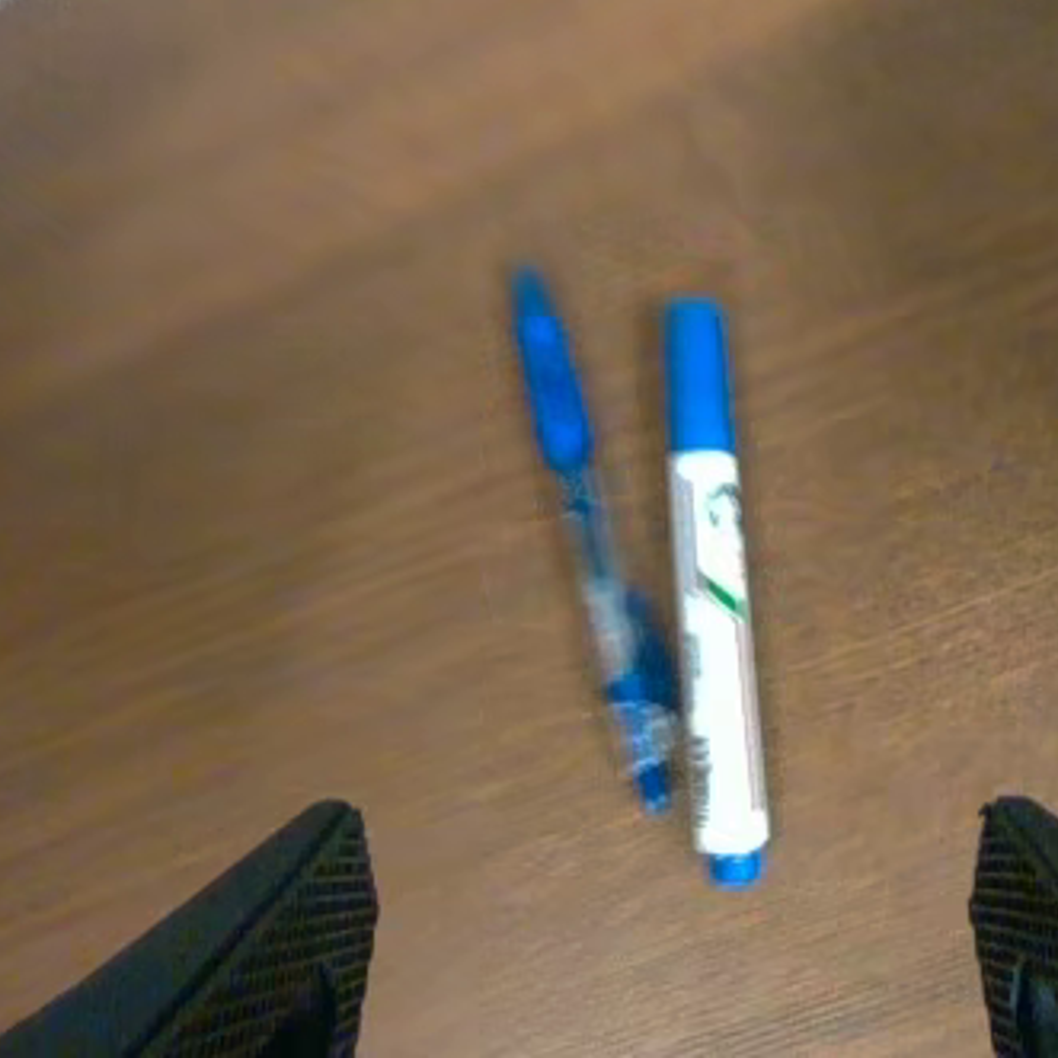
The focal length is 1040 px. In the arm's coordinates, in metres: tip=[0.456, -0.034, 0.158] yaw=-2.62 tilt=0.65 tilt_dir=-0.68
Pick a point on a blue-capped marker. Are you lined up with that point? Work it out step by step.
Blue-capped marker: at (723, 720)
Going straight down, the gripper lands at: (859, 722)
Gap right in the picture ≈ -0.030 m
Gap up in the picture ≈ 0.001 m
Picture right, in the arm's axes = (cos(yaw), sin(yaw)) = (cos(-2.62), sin(-2.62)) = (-0.867, -0.498)
Picture up, in the arm's axes = (-sin(yaw), cos(yaw)) = (0.498, -0.867)
Move = gap right × picture right + gap up × picture up = -0.030 × (-0.867, -0.498) + 0.001 × (0.498, -0.867) = (0.027, 0.014) m
Target = tip + move = (0.456, -0.034) + (0.027, 0.014) = (0.483, -0.020) m
Distance to move = √(0.027² + 0.014²) = 0.030 m
Lined up (within 0.02 m)? 0.030 ≥ 0.02, so no
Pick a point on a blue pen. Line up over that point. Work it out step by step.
Blue pen: at (637, 672)
Going straight down, the gripper lands at: (859, 722)
Gap right in the picture ≈ -0.054 m
Gap up in the picture ≈ 0.011 m
Picture right, in the arm's axes = (cos(yaw), sin(yaw)) = (cos(-2.62), sin(-2.62)) = (-0.867, -0.498)
Picture up, in the arm's axes = (-sin(yaw), cos(yaw)) = (0.498, -0.867)
Move = gap right × picture right + gap up × picture up = -0.054 × (-0.867, -0.498) + 0.011 × (0.498, -0.867) = (0.052, 0.017) m
Target = tip + move = (0.456, -0.034) + (0.052, 0.017) = (0.508, -0.017) m
Distance to move = √(0.052² + 0.017²) = 0.055 m
Already lined up (within 0.02 m)? 0.055 ≥ 0.02, so no
